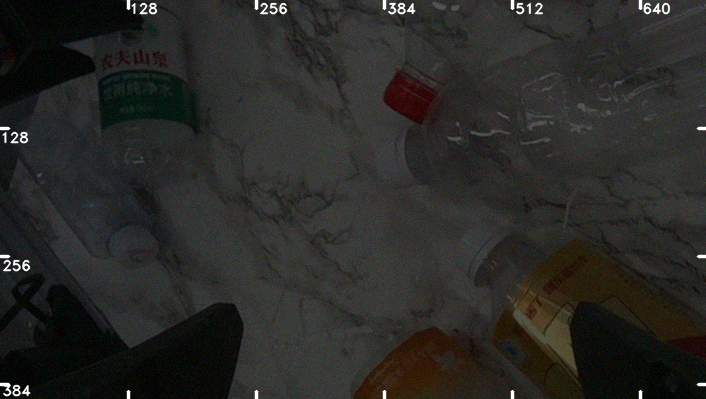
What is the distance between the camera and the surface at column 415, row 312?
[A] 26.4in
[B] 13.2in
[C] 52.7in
B

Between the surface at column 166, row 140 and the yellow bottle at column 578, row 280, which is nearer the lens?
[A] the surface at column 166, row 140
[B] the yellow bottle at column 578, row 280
B

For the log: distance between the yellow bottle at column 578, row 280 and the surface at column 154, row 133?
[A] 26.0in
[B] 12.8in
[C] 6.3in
B

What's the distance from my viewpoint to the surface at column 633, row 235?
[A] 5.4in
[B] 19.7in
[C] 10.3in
C

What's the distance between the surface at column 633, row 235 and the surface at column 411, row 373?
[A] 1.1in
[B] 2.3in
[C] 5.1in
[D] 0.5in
C

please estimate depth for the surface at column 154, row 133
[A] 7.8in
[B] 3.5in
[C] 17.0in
C

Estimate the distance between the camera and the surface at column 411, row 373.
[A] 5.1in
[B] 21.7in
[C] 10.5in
C

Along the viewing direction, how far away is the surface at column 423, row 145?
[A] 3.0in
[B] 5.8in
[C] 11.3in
C

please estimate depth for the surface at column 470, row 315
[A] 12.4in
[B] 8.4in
A

